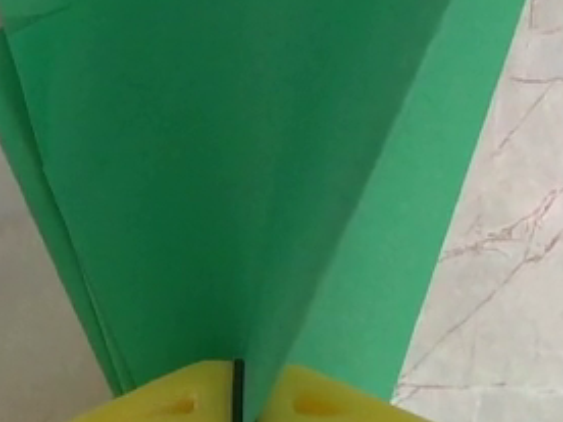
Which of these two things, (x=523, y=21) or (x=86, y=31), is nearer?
(x=86, y=31)

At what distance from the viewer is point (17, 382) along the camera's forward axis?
8.8 cm

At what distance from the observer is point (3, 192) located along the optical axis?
0.085m

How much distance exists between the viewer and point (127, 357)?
94 millimetres

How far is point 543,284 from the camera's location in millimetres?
123

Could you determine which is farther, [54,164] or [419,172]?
[419,172]

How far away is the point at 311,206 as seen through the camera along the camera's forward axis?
0.340 ft

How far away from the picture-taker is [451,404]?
0.117 metres

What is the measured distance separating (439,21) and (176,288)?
2.03 inches

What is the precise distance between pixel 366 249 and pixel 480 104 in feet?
0.089

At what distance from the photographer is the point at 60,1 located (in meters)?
0.085

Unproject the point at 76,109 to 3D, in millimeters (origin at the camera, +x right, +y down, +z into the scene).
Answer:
(-23, -11, 87)

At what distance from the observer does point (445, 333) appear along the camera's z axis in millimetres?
115

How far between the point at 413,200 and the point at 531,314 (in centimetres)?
2.7

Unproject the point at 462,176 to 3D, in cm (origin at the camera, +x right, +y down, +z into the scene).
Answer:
(2.5, -0.5, 11.4)

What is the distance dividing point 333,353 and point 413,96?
0.117 ft

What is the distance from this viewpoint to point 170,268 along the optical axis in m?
0.095

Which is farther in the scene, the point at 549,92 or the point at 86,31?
the point at 549,92

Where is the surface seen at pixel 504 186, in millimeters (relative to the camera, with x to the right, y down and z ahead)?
(32, -4, 117)
